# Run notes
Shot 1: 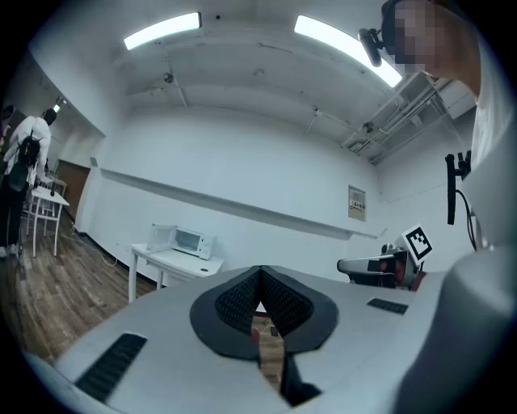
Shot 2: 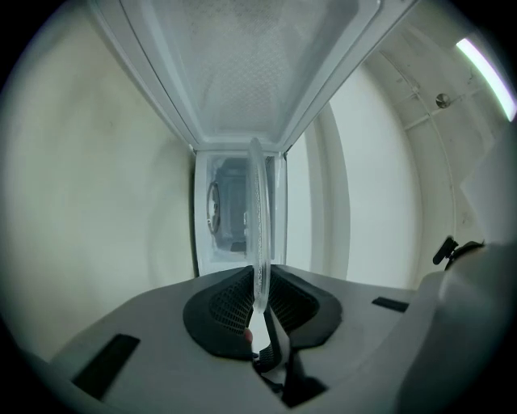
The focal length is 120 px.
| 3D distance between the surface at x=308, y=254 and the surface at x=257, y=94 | 0.78 metres |
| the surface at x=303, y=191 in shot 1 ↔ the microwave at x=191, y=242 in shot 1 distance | 1.57 metres |
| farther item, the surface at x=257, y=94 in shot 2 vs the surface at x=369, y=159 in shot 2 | the surface at x=369, y=159 in shot 2 |
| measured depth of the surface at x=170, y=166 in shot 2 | 0.20 metres |
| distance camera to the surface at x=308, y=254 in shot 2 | 0.69 metres |
